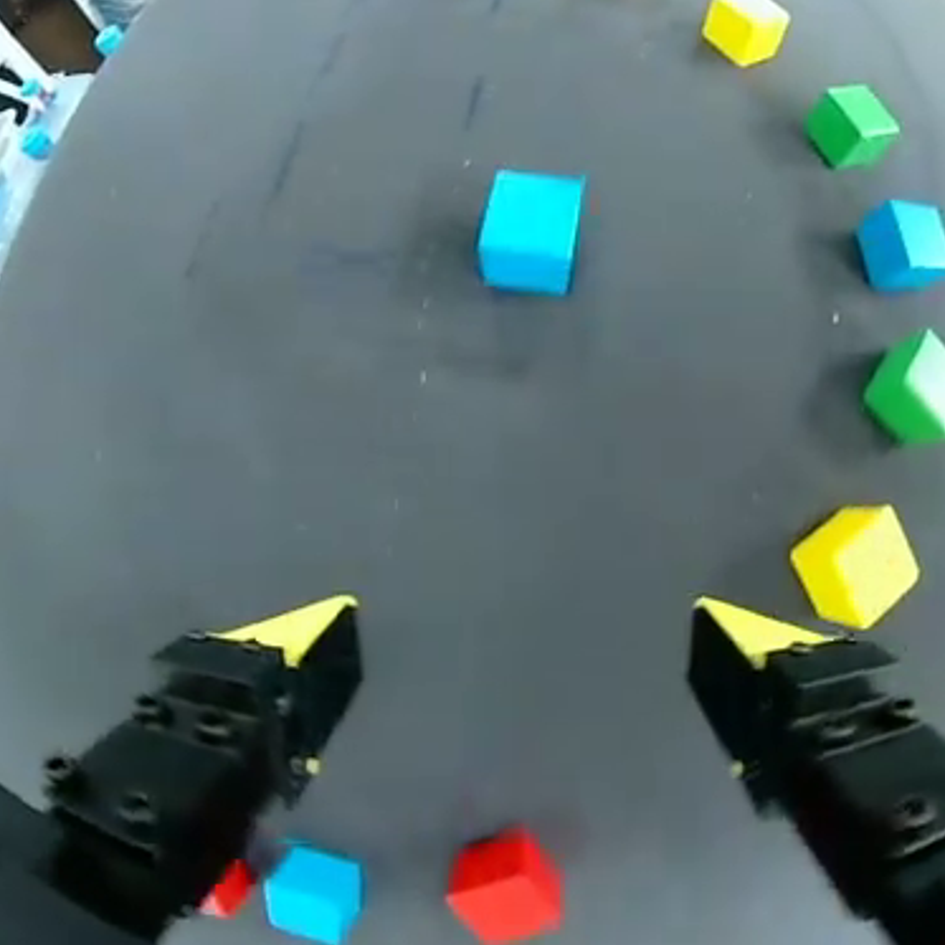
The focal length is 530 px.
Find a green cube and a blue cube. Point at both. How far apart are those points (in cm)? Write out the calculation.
Green cube: pixel (918, 386), depth ~ 15.3 cm
Blue cube: pixel (530, 221), depth ~ 16.6 cm
Offset across the image ~ 14.8 cm
Depth offset = 16.6 - 15.3 = 1.3 cm
Distance = sqrt(offset across the image**2 + depth offset**2) = sqrt(14.8**2 + 1.3**2) = 14.9 cm
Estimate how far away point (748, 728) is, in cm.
6.9
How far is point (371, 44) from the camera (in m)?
0.22
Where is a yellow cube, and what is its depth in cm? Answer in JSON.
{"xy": [743, 24], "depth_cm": 19.3}
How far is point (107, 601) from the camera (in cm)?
16.9
